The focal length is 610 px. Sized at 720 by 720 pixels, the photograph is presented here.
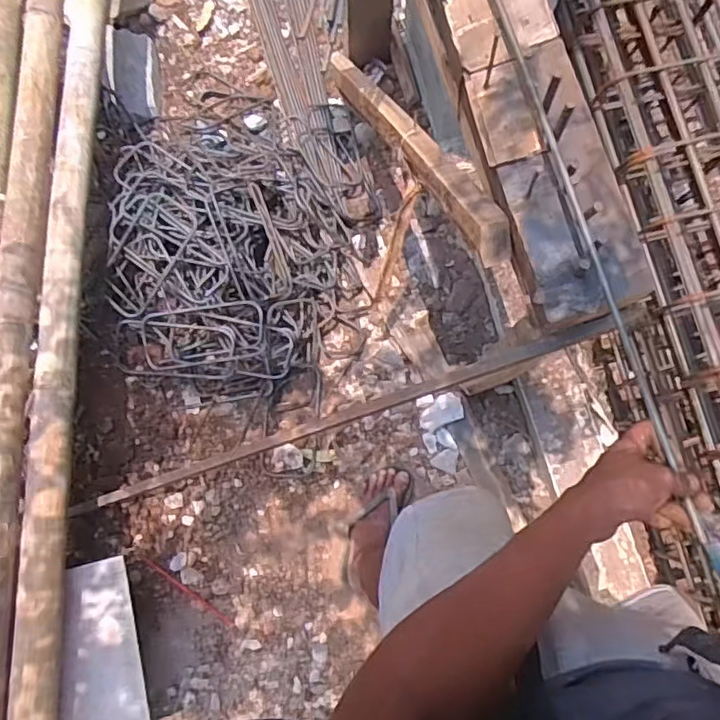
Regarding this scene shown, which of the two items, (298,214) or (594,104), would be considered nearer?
(594,104)

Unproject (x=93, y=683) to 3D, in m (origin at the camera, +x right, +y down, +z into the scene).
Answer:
(-0.440, 0.534, 0.999)

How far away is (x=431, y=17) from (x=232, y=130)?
767 mm

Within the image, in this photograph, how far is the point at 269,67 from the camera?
1.57m

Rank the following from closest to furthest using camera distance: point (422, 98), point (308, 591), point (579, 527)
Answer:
1. point (579, 527)
2. point (308, 591)
3. point (422, 98)

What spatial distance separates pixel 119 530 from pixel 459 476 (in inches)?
28.30

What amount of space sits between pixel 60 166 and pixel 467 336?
3.019ft

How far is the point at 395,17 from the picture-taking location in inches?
57.99

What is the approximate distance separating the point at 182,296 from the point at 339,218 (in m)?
0.42

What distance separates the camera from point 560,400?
4.371ft

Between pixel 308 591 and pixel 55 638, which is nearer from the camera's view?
pixel 55 638

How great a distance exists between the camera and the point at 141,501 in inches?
48.39

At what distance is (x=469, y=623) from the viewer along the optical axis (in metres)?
0.40

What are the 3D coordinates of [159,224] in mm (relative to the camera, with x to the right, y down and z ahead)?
(-421, -284, 1273)

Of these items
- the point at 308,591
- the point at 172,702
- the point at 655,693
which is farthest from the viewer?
the point at 308,591

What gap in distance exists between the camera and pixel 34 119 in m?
1.17

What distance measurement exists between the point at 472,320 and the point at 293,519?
606 millimetres

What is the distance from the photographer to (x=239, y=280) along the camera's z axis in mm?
1272

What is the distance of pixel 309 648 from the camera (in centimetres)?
127.5

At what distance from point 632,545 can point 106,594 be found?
1.04m

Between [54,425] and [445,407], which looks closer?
[54,425]

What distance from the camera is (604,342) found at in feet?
4.34

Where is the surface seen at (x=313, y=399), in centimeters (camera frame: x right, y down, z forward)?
(-10.5, 8.9, 137.6)
